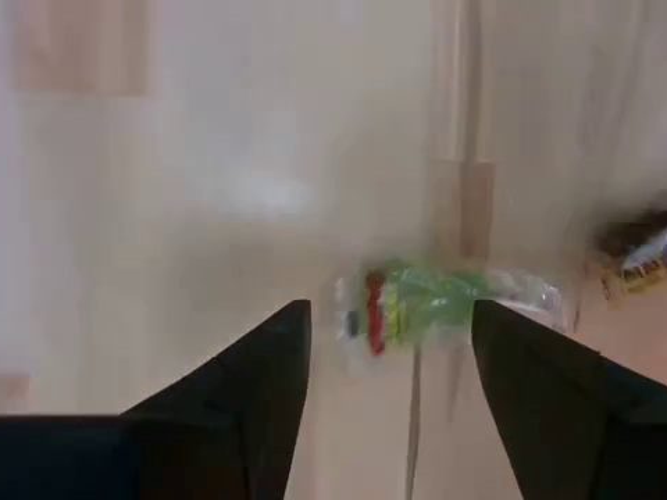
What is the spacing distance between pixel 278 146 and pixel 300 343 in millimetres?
77

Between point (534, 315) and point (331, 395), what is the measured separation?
75 millimetres

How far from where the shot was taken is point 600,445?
0.196 feet

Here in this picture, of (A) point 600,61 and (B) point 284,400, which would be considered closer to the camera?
(B) point 284,400

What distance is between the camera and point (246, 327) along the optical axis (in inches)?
6.05

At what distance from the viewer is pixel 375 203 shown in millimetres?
147

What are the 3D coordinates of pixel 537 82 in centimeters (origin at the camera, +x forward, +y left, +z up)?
(14.1, -6.6, 5.4)

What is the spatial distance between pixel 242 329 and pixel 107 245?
51mm

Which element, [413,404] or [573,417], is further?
[413,404]

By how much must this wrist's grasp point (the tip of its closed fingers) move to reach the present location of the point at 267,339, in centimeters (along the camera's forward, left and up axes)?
(-2.7, 2.9, 0.2)

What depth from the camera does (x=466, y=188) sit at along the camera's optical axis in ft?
0.479

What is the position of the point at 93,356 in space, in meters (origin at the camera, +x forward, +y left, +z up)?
(0.156, 0.080, -0.036)

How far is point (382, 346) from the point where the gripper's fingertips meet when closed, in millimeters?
47

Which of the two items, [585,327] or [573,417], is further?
[585,327]

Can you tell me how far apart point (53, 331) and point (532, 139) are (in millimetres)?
171

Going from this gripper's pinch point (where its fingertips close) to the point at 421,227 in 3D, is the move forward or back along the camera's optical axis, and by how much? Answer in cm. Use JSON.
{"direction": "forward", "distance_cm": 4.0}

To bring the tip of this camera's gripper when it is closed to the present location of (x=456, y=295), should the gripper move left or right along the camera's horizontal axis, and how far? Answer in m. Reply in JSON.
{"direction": "right", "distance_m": 0.025}

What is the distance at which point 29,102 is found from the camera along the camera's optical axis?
145mm

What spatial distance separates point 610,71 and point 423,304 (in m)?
0.098

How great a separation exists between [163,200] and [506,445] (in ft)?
0.396

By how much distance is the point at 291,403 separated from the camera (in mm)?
84

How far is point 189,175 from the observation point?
14.7 centimetres

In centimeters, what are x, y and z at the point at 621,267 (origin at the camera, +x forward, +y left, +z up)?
(14.9, -9.9, -0.6)

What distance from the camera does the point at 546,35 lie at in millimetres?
139

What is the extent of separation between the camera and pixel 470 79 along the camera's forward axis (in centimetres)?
14.1
